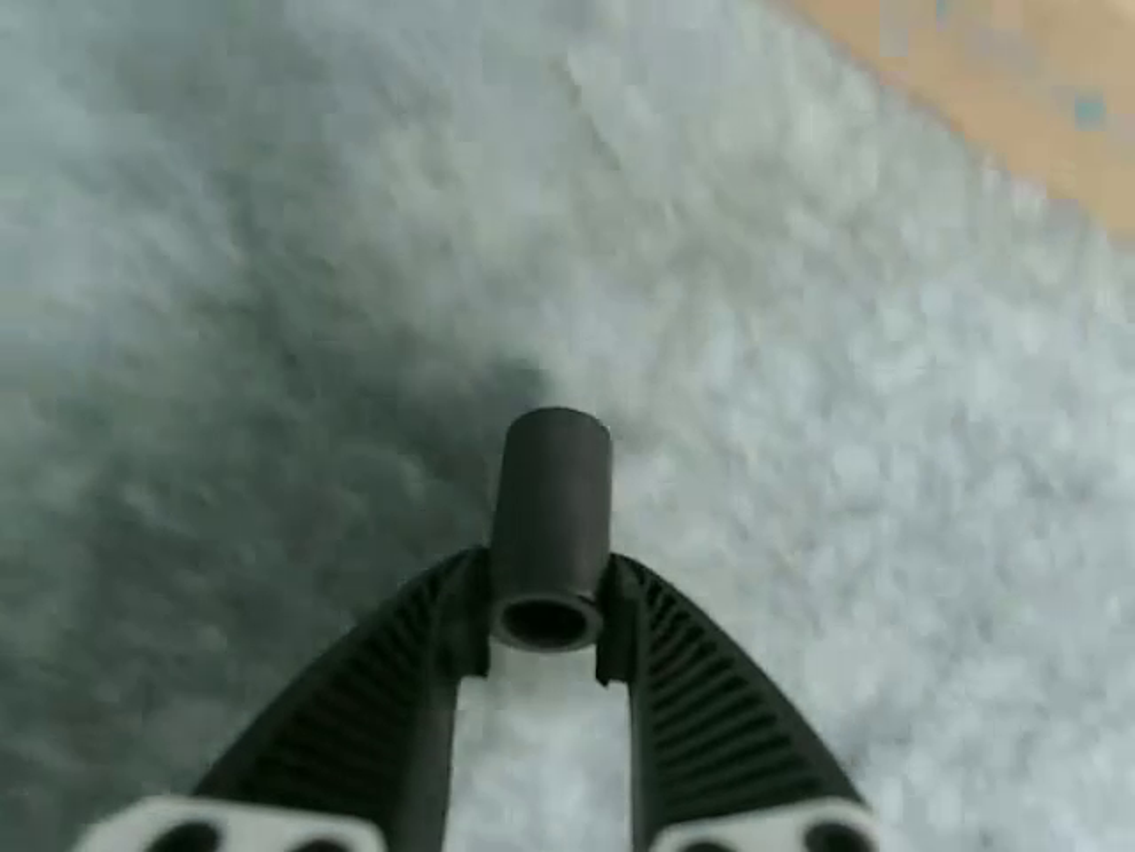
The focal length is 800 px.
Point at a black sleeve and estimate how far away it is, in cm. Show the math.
Position in the image: (550, 513)
Endpoints: (545, 652), (555, 407)
Span in pixels = √((555 - 545)² + (652 - 407)²) = 245 px
Real span ≈ 3.9 cm
Depth = focal length × real span / span in pixels = 800 × 3.9 / 245 = 12.7 cm
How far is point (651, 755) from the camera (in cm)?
8.8
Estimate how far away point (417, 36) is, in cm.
17.8
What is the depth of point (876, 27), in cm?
19.1
